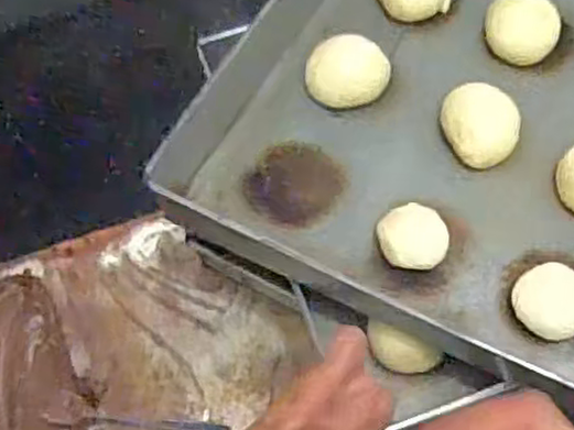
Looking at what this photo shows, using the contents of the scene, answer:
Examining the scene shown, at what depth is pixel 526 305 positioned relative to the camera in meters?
0.57

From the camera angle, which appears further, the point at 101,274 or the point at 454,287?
the point at 101,274

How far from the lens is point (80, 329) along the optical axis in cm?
80.1

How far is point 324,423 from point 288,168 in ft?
1.49

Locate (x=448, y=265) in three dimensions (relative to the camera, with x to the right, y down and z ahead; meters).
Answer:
(0.131, 0.041, 0.605)

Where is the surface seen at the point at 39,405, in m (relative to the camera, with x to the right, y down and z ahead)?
(-0.233, 0.182, 0.738)

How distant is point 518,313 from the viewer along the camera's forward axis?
57.2 cm

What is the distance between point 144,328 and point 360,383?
0.59m

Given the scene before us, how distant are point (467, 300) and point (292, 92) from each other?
0.824 ft

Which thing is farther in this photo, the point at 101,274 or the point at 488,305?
the point at 101,274

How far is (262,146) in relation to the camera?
67.7cm

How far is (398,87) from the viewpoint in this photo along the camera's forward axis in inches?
28.43

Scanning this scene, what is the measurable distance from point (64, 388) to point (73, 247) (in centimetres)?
16.4

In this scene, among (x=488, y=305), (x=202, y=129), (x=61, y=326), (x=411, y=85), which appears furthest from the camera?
(x=61, y=326)

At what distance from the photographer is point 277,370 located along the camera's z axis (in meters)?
0.77

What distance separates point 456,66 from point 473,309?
0.848ft

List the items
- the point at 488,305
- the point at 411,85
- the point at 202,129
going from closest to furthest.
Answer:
the point at 488,305
the point at 202,129
the point at 411,85

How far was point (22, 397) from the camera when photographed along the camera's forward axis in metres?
0.73

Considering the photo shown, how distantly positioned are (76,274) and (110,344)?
9.0 cm

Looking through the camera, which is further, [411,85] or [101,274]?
[101,274]

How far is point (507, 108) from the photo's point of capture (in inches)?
25.38

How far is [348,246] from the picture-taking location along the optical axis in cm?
61.6

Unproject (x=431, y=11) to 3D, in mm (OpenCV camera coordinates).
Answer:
(138, -192, 734)
